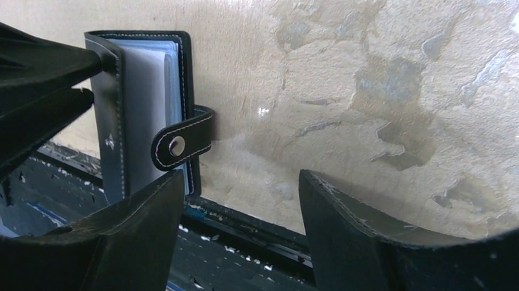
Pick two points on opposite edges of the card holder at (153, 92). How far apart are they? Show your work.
Physical span ~ 5.8 cm
Opposite edges: (96, 119), (201, 106)
Span in the image = sqrt((201 - 96)**2 + (119 - 106)**2) = 106 px
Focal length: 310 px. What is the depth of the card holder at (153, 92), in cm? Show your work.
Distance from the camera = focal length * physical span / span in the image = 310 * 5.8 / 106 = 17.0 cm
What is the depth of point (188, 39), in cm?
16.4
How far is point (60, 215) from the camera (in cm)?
30.7
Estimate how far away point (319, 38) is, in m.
0.13
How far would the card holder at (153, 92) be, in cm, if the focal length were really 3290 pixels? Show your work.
Distance from the camera = focal length * physical span / span in the image = 3290 * 5.8 / 106 = 180.0 cm
